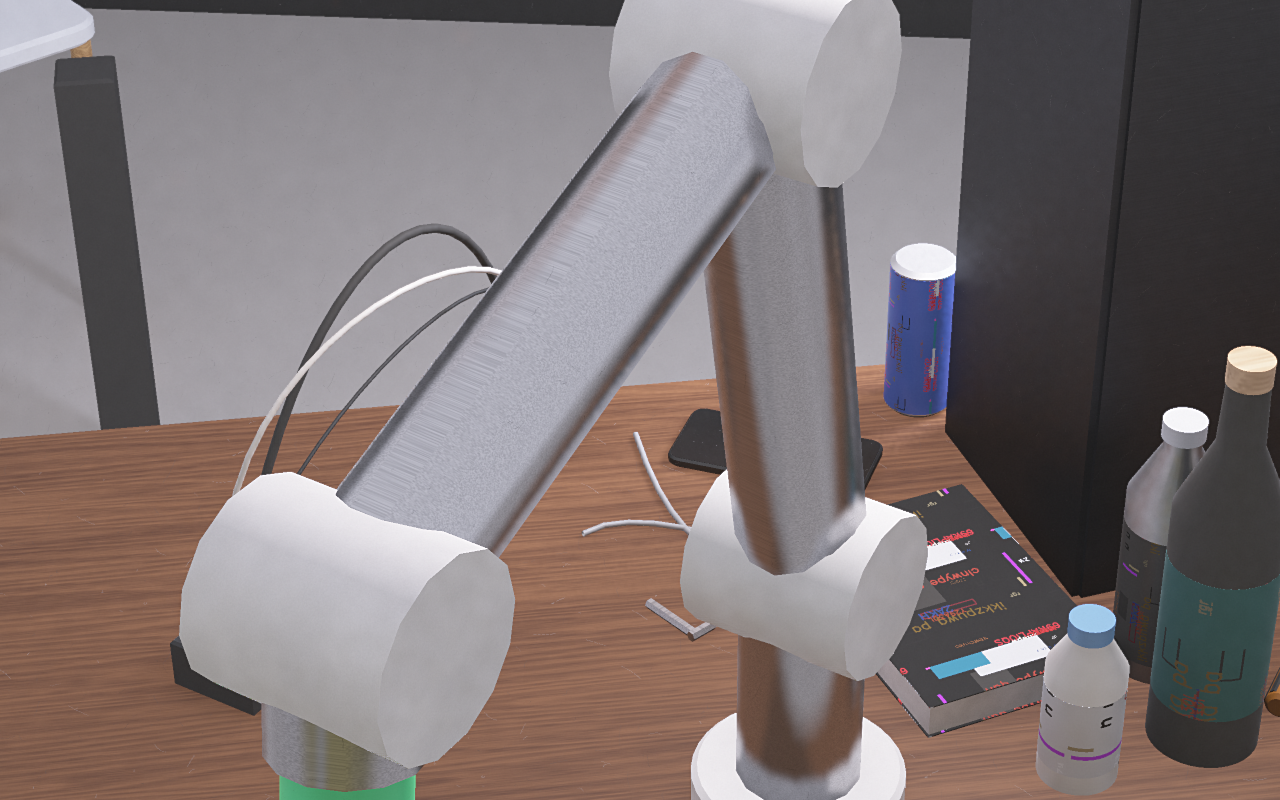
Distance of the bottle located at <1083, 705> from the lens, in m? Digits only.
Answer: 1.79
How far off is the can located at <919, 329> from whoever took this picture, in m? Digits only.
Answer: 2.16
I need to know: is pixel <1197, 279> nearer the camera than pixel <815, 36> is?
Answer: no
